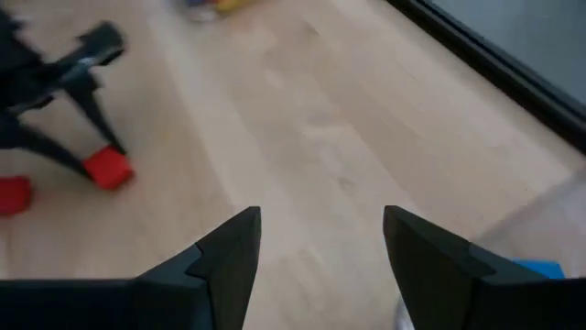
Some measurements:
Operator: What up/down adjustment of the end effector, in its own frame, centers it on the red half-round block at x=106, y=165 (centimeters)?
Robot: Move 4.0 cm down.
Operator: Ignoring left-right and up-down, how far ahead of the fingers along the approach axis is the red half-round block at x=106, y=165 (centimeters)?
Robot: The red half-round block at x=106, y=165: 15.9 cm.
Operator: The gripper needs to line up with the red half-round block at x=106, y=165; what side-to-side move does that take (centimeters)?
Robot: Best guess: 18.7 cm to the left.
